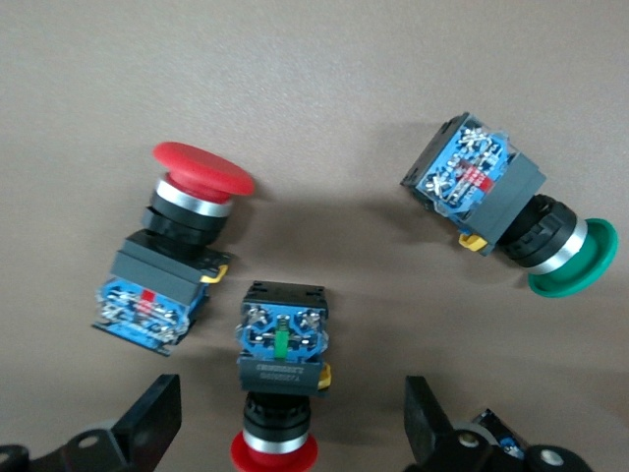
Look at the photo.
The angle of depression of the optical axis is 79°.
